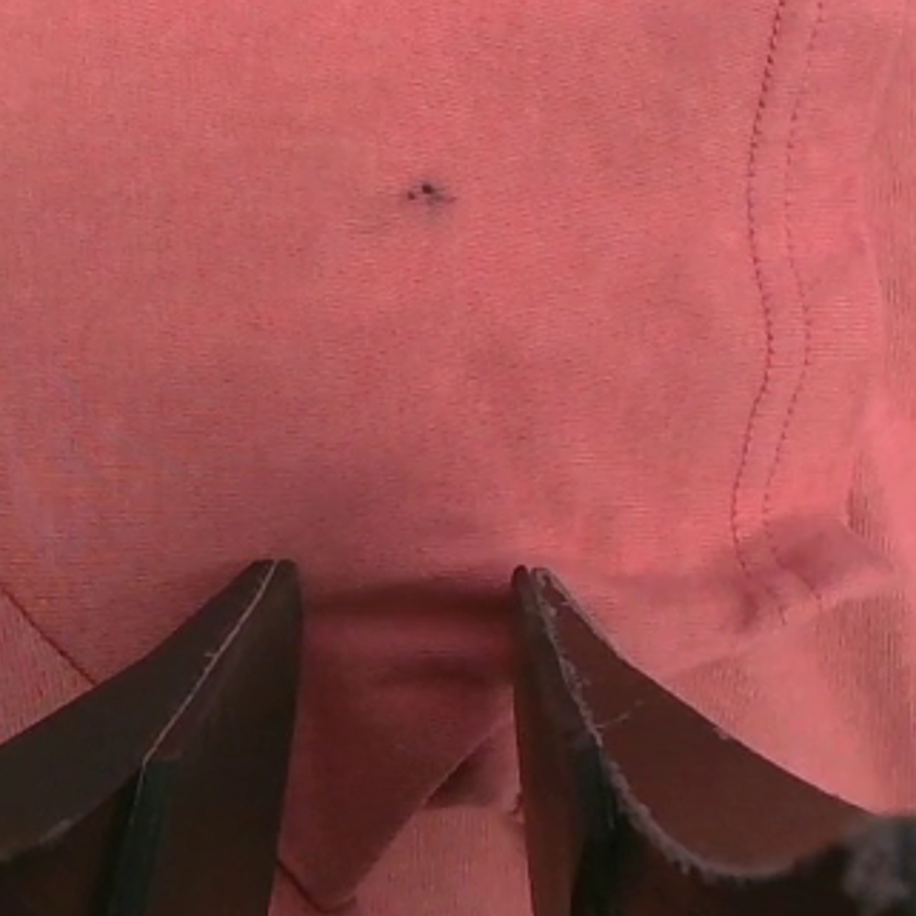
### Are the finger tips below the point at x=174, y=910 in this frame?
No.

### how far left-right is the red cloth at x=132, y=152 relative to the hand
32mm to the left.

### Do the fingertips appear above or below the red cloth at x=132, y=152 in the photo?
Below.

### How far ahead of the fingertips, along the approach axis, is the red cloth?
About 34mm.

